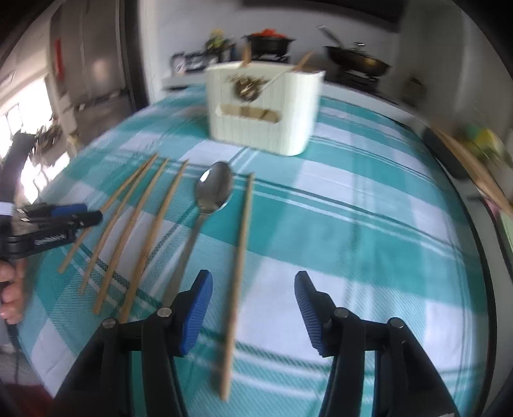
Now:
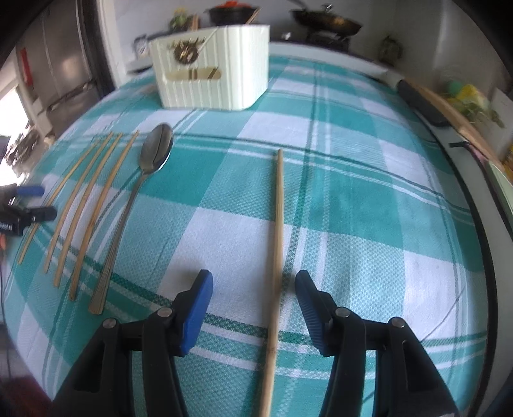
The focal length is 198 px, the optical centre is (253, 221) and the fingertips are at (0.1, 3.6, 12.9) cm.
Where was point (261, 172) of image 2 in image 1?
[317, 226]
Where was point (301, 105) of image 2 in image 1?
[344, 156]
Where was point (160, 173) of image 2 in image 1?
[221, 213]
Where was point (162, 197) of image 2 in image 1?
[226, 240]
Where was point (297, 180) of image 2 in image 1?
[348, 236]
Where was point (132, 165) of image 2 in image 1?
[187, 198]
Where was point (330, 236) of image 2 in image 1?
[374, 289]
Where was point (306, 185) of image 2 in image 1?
[355, 242]
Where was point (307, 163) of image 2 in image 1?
[355, 220]
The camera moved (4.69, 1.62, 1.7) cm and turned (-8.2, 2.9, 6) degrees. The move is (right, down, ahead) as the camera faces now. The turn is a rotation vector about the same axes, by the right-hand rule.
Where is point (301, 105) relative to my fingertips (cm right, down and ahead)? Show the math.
Same point in image 1: (344, 156)
Lens distortion: too large to triangulate
Depth ≈ 25.3 cm
Right of the camera ≈ 7.3 cm
Down from the camera ≈ -17.5 cm
From the fingertips = (right, down, depth) − fingertips = (7.3, -17.5, 25.3) − (0.1, 3.6, 12.9) = (7.2, -21.1, 12.4) cm
Would closing now pinch that exact spot? no
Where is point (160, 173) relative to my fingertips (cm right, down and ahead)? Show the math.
Same point in image 1: (221, 213)
Lens distortion: too large to triangulate
Depth ≈ 17.6 cm
Right of the camera ≈ -9.2 cm
Down from the camera ≈ -4.8 cm
From the fingertips = (right, down, depth) − fingertips = (-9.2, -4.8, 17.6) − (0.1, 3.6, 12.9) = (-9.3, -8.4, 4.7) cm
Would closing now pinch that exact spot? no
